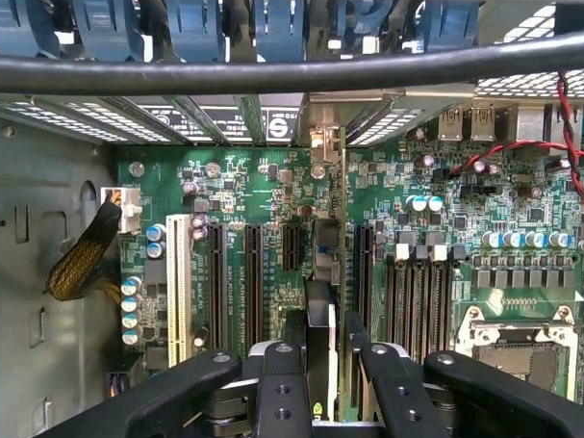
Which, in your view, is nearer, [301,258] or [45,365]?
[45,365]

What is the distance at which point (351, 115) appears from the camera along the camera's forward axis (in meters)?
0.131

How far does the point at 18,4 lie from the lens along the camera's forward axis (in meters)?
0.083

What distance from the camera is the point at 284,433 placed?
71mm

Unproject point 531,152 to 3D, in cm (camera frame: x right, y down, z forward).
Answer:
(12.8, -3.5, 20.0)

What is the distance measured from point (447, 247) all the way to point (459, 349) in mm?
61

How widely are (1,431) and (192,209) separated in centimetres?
12.3

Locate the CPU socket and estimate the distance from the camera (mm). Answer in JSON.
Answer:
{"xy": [515, 345], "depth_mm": 221}

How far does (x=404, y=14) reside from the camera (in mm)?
94

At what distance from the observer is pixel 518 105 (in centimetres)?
18.5

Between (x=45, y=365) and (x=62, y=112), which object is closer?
(x=62, y=112)

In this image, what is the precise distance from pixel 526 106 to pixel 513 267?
92mm

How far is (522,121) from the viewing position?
18.8 cm

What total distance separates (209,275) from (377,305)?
3.83 inches

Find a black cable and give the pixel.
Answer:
(275,69)

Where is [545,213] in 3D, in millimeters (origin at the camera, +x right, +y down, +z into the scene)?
(149, -3, 219)

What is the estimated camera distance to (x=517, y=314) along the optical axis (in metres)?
0.222

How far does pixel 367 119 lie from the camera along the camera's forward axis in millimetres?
137

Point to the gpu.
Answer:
[321,248]

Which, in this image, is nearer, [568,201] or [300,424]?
[300,424]
